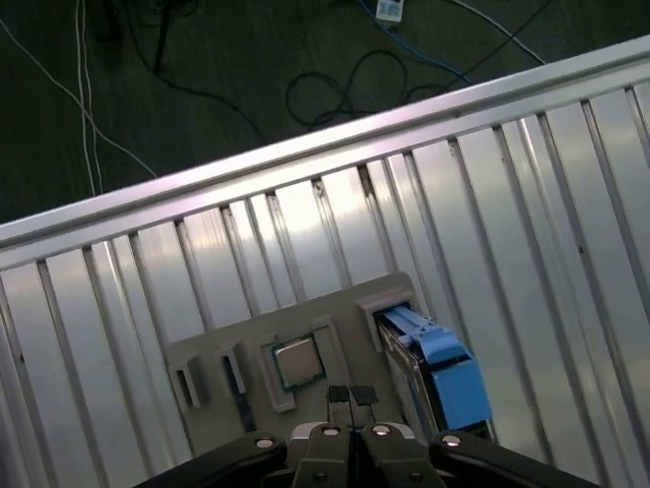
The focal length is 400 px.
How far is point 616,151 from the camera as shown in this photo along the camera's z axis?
1.119ft

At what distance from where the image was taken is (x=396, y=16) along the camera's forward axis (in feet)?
3.877

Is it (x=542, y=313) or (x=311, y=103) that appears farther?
(x=311, y=103)

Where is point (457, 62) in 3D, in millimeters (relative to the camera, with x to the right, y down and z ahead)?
(403, -556, 1196)

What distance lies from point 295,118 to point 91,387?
3.255 feet

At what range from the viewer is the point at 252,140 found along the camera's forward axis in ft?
3.871

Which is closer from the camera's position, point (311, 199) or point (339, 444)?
point (339, 444)

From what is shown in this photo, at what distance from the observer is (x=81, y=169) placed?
1180 mm

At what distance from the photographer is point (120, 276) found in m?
0.336

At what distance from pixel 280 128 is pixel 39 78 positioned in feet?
2.426

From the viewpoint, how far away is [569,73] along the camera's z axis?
0.338 m

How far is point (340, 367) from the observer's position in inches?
12.44

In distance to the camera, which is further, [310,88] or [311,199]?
[310,88]

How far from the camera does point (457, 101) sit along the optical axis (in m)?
0.339

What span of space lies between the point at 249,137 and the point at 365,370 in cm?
98.7

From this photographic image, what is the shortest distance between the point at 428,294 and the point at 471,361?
16.1 cm

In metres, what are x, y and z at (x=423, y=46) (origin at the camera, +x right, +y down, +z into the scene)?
(0.300, -0.603, 1.194)

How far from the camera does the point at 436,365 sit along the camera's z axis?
178 mm

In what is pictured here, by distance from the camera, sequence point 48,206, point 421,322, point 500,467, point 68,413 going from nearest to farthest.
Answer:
point 500,467 < point 421,322 < point 68,413 < point 48,206

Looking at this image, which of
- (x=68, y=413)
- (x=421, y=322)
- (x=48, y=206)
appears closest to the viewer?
(x=421, y=322)

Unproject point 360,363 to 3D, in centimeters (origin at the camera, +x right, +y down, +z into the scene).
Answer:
(3.0, 9.2, 32.3)

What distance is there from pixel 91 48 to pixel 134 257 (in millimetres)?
1166

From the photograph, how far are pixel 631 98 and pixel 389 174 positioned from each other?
8.73 inches
